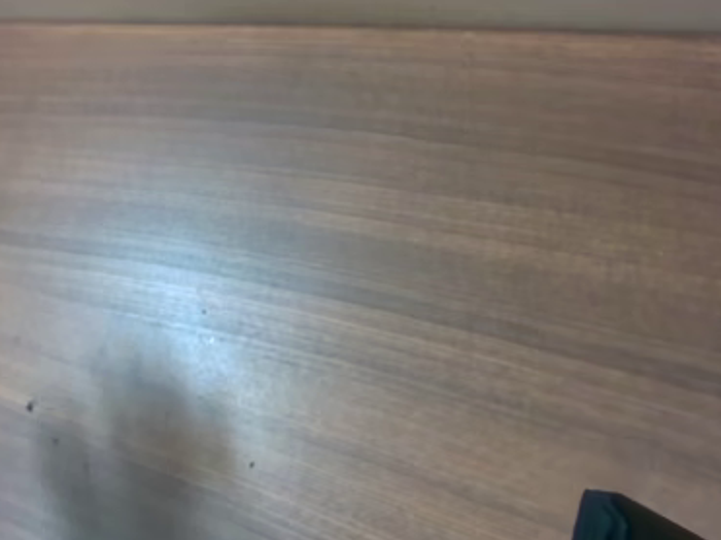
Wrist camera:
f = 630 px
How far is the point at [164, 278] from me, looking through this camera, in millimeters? 496 mm
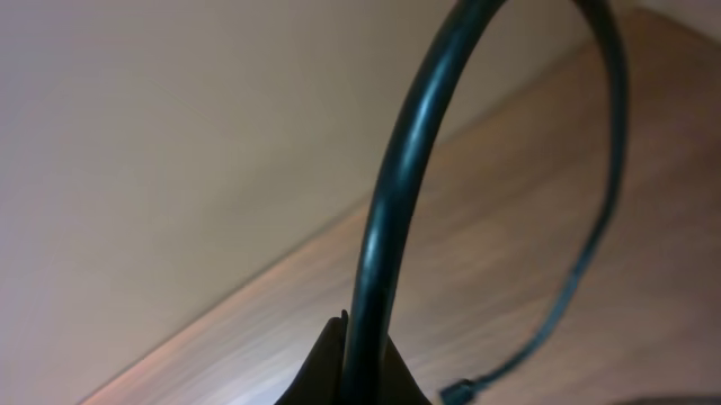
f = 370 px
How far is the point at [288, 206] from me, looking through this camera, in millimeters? 536 mm
